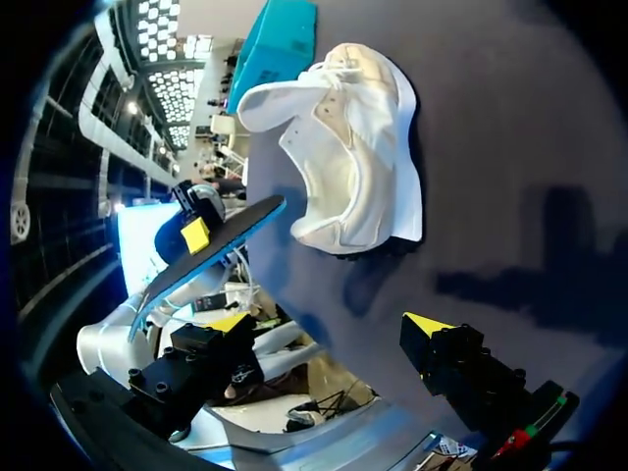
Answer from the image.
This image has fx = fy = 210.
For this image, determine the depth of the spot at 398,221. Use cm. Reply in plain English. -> The distance from the camera to the spot at 398,221 is 18.9 centimeters.
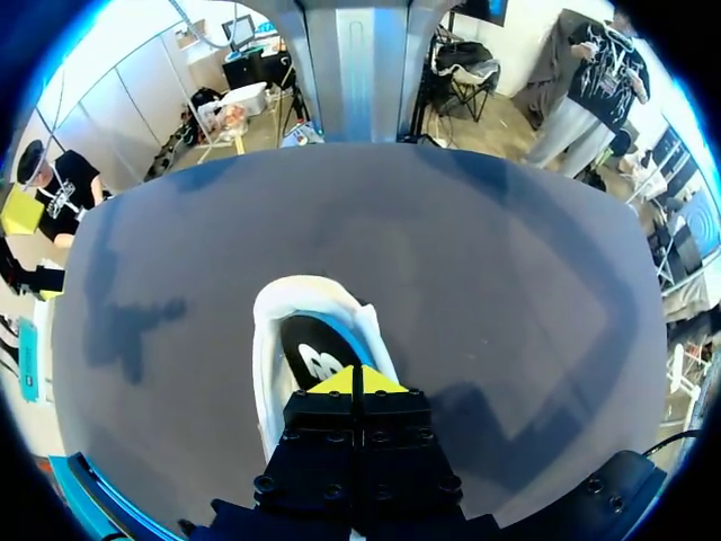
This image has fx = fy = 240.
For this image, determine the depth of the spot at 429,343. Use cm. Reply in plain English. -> The distance from the camera to the spot at 429,343 is 21.1 centimeters.
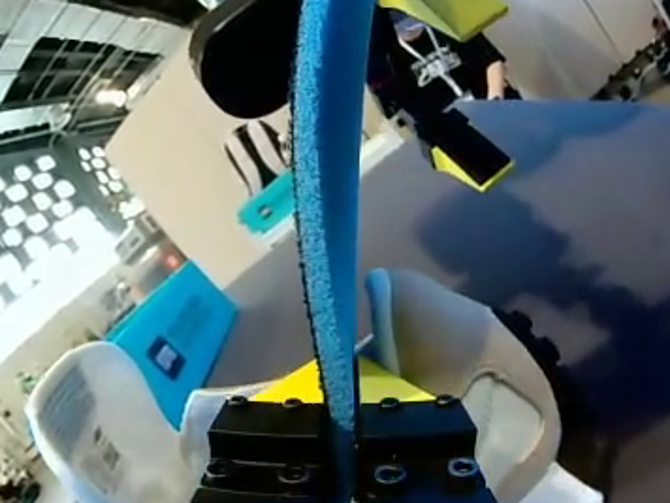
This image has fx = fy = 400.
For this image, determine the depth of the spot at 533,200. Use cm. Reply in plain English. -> The distance from the camera to the spot at 533,200 is 32.4 centimeters.
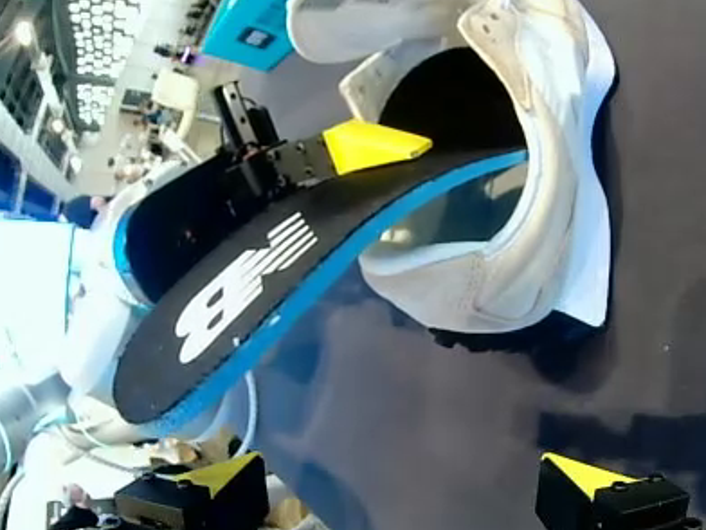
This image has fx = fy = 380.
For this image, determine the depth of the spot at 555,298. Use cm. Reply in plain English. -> The distance from the camera to the spot at 555,298 is 15.1 centimeters.
